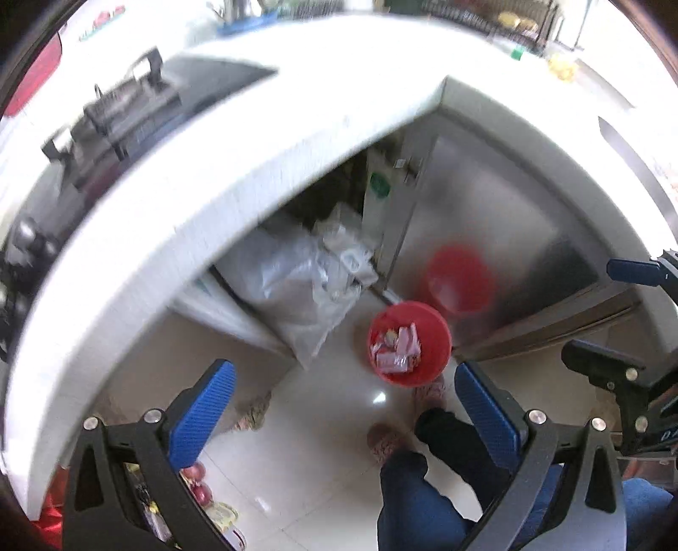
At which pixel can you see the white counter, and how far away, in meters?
(237, 169), 0.133 meters

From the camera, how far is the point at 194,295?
268mm

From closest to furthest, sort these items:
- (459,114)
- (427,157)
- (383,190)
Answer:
1. (459,114)
2. (427,157)
3. (383,190)

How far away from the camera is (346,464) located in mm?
724

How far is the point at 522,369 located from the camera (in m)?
0.518

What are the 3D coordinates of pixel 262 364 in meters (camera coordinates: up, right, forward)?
(-0.182, -0.184, 0.555)

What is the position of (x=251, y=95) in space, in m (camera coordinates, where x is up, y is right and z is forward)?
(0.159, -0.077, 0.165)

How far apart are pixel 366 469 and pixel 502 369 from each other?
1.801 ft

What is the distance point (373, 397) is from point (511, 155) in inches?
31.38

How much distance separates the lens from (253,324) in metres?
0.464

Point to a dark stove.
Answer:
(123, 106)

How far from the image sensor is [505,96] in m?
0.170

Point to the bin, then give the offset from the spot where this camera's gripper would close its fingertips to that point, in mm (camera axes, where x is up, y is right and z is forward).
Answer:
(409,343), offset (-147, 204, 633)

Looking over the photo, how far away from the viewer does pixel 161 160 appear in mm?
141

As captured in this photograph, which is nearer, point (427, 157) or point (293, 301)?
point (427, 157)

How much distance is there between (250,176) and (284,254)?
1.076 feet

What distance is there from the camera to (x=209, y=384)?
81 mm

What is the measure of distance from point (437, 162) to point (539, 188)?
14.7cm

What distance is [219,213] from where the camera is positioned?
14.4cm

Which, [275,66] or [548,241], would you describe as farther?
[548,241]
